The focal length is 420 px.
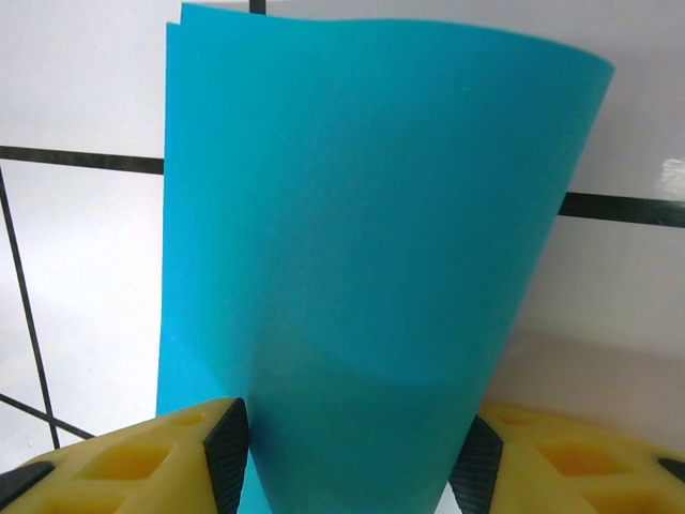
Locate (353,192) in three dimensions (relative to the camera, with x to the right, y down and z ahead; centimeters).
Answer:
(0.2, -1.2, 7.5)

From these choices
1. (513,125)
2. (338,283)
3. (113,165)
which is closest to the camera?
(513,125)

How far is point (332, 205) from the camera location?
0.079m

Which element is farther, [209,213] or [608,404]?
[209,213]

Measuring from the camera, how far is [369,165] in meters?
0.073

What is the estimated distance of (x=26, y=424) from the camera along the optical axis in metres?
0.172

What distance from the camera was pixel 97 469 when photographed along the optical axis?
0.065 meters

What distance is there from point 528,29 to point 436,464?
0.256 ft

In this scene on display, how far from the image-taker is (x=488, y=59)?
63mm

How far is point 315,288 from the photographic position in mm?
85

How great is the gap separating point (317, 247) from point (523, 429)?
0.049m

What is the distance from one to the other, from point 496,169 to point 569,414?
5.1cm

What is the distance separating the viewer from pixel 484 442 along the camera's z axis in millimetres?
77

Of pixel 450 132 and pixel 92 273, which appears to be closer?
pixel 450 132

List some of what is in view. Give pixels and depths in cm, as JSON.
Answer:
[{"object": "paper", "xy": [376, 215], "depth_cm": 7.3}]

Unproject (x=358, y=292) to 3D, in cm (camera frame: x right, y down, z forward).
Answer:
(0.3, 0.6, 7.8)

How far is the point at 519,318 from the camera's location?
7.9 cm
